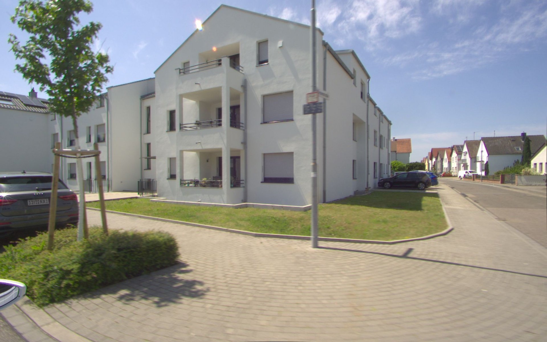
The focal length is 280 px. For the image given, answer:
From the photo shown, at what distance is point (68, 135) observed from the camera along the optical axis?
2574 centimetres

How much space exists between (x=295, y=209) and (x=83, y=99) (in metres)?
8.33

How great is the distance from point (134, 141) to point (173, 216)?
1572cm

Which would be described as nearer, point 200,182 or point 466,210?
point 466,210

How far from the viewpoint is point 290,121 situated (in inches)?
526

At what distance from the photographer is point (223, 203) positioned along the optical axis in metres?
13.6

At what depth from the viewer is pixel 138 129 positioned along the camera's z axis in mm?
22891

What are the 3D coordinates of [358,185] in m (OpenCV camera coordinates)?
(6.72, 0.70, 22.29)

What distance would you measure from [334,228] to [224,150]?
6757mm

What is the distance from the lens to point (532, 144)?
5177cm

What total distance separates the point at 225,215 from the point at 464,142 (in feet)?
253

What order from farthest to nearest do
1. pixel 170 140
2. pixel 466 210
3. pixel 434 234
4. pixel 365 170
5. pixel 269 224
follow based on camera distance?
pixel 365 170 > pixel 170 140 > pixel 466 210 > pixel 269 224 > pixel 434 234

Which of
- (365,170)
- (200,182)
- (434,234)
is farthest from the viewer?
(365,170)

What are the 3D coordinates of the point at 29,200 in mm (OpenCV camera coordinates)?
(-5177, 491, 5932)

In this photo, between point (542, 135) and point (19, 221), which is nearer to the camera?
point (19, 221)

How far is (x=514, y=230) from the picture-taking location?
8092 millimetres

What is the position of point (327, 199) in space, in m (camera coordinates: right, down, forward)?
(2.66, 1.12, 13.89)

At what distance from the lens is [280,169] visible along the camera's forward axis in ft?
45.8

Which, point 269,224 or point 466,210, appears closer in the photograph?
point 269,224

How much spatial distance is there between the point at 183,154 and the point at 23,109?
22546 mm

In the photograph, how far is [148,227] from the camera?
805 cm

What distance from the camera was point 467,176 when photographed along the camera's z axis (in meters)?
55.7

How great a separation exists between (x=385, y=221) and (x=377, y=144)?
19407mm
